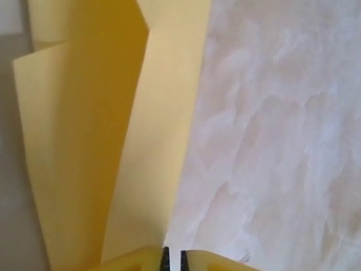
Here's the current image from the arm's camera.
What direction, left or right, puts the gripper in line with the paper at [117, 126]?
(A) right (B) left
(B) left
